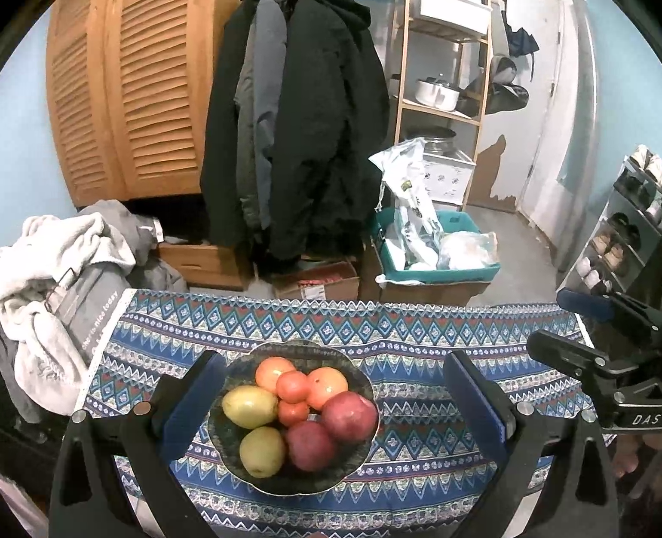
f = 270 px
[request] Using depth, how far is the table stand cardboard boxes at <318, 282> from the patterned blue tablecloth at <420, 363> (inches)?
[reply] Estimated: 19.6 inches.
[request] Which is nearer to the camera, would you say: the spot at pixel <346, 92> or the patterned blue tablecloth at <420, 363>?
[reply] That would be the patterned blue tablecloth at <420, 363>.
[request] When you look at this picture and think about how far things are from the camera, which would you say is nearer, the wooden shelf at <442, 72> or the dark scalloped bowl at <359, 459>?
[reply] The dark scalloped bowl is closest.
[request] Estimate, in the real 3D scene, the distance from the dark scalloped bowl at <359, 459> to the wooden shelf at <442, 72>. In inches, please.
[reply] About 47.8 inches, straight-line.
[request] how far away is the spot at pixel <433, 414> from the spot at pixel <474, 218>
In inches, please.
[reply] My estimate is 61.1 inches.
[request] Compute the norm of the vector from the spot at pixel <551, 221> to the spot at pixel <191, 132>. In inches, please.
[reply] I'd say 81.9 inches.
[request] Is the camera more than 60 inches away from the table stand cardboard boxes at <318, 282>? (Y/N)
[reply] N
